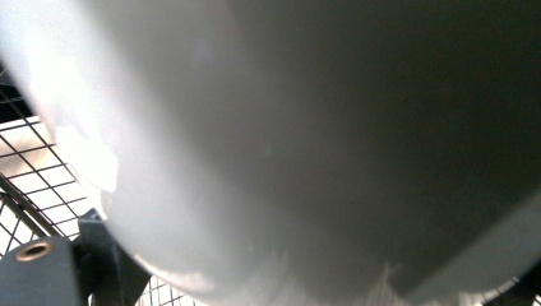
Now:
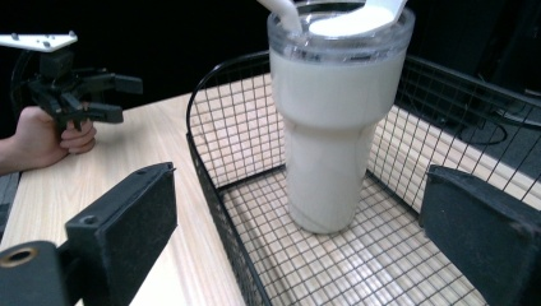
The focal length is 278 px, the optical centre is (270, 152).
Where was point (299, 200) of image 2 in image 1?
out of view
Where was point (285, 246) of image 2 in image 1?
out of view
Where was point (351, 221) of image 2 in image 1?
out of view
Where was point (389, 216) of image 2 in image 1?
out of view
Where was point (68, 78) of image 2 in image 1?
out of view
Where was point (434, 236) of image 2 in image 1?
on the gripper
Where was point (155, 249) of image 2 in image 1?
on the gripper
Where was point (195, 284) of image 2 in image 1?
out of view
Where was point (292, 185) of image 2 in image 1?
out of view
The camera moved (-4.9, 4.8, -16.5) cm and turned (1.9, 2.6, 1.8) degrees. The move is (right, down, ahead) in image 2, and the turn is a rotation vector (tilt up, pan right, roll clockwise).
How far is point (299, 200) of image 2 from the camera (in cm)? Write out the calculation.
Match in image 1: out of view, so can't triangulate
Depth ≈ 27.7 cm
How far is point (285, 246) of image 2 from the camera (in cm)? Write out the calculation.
Match in image 1: out of view, so can't triangulate
Depth ≈ 29.2 cm
